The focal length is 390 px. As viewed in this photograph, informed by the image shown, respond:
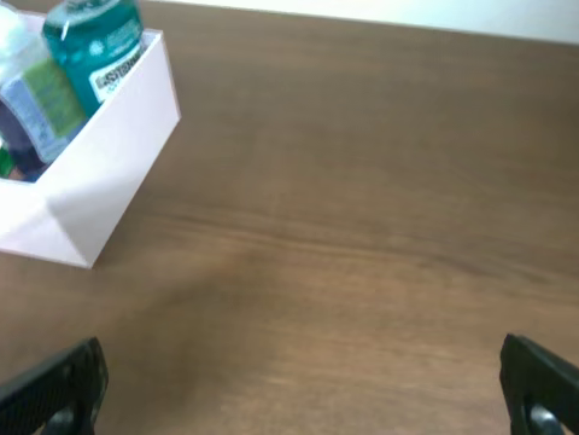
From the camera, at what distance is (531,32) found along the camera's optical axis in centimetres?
55.4

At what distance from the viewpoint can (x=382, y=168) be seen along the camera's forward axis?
38.2 cm

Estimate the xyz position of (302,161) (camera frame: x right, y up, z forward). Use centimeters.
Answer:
(1.3, 5.5, 38.4)

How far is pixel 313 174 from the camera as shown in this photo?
0.374 meters

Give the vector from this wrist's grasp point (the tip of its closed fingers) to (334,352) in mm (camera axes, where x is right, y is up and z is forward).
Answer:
(30, -58, 174)

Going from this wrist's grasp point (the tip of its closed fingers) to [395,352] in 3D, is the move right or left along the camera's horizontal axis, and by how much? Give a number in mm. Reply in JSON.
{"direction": "right", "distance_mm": 72}

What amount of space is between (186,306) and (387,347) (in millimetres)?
147

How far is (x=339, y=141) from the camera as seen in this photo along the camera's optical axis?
1.325 feet

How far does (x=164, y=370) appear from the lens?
0.849ft

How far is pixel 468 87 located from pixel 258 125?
266 millimetres

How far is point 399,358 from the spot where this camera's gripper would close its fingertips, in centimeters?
19.8

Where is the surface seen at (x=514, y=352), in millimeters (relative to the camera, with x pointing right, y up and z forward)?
(52, -31, 89)

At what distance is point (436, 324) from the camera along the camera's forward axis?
0.930ft

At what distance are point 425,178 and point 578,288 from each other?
0.502 ft

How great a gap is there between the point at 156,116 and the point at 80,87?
73mm

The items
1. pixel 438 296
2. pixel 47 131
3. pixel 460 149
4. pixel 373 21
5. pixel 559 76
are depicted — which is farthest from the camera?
pixel 373 21

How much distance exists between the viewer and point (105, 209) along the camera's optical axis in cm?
30.7

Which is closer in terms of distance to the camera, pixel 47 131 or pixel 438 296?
pixel 438 296

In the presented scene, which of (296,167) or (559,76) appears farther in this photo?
(559,76)

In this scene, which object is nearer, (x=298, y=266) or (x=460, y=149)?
(x=298, y=266)

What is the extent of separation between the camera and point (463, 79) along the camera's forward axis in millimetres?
486

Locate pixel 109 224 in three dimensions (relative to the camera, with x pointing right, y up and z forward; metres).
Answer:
(-0.146, -0.005, 0.317)

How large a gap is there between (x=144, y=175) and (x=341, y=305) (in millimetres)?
214

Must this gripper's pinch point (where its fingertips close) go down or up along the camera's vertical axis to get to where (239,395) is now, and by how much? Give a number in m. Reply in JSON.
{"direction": "down", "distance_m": 0.079}

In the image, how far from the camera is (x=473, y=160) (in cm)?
39.3

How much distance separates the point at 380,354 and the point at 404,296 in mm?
51

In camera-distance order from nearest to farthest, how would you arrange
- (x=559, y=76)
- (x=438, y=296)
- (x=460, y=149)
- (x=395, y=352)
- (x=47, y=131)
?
(x=395, y=352) < (x=438, y=296) < (x=47, y=131) < (x=460, y=149) < (x=559, y=76)
